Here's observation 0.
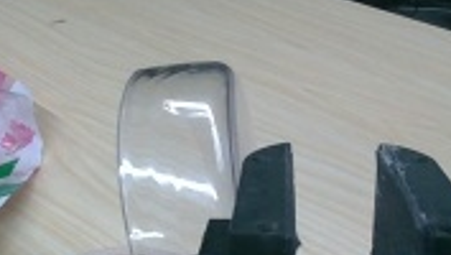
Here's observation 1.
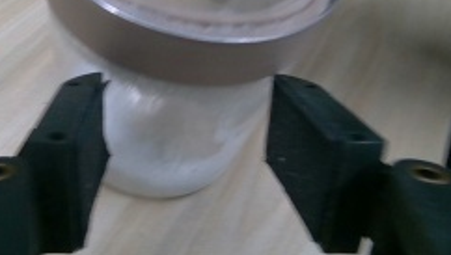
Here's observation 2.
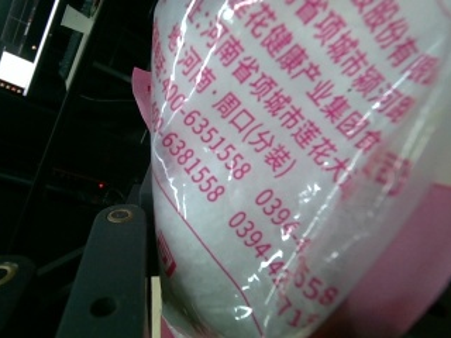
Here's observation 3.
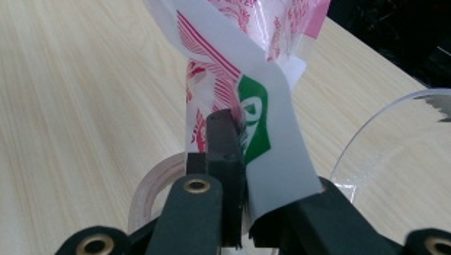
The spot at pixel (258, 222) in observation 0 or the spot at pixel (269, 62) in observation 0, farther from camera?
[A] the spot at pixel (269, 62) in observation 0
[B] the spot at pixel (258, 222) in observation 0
[A] the spot at pixel (269, 62) in observation 0
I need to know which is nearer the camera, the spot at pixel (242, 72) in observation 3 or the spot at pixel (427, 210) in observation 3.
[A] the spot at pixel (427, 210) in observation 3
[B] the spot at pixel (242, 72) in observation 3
[B] the spot at pixel (242, 72) in observation 3
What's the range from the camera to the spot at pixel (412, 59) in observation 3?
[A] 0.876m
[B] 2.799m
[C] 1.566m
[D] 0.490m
[C] 1.566m
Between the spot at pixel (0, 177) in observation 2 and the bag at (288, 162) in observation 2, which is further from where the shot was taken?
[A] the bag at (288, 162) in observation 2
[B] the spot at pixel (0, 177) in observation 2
[B] the spot at pixel (0, 177) in observation 2
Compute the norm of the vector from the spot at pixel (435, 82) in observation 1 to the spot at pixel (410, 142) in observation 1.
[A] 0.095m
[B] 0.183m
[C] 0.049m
[C] 0.049m
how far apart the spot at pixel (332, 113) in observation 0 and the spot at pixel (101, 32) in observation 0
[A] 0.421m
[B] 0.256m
[B] 0.256m
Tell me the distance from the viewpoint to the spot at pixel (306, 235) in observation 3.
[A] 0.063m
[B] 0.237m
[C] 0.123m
[A] 0.063m
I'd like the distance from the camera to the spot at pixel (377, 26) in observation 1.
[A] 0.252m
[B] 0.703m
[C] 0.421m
[A] 0.252m
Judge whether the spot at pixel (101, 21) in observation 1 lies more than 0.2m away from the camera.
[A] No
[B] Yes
[A] No
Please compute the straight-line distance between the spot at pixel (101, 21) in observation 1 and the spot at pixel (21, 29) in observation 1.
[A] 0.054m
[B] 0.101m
[B] 0.101m
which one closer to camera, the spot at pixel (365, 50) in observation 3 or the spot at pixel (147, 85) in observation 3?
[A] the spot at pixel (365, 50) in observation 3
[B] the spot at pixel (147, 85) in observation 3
[B] the spot at pixel (147, 85) in observation 3
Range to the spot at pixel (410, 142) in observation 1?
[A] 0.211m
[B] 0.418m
[A] 0.211m
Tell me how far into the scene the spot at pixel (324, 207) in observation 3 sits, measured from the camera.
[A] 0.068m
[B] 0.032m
[A] 0.068m
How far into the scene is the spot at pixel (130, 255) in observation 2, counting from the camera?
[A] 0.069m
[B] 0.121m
[A] 0.069m
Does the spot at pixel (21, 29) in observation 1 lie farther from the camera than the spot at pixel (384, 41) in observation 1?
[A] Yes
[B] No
[B] No
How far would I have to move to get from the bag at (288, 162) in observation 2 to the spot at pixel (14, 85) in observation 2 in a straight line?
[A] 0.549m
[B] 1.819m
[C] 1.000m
[B] 1.819m
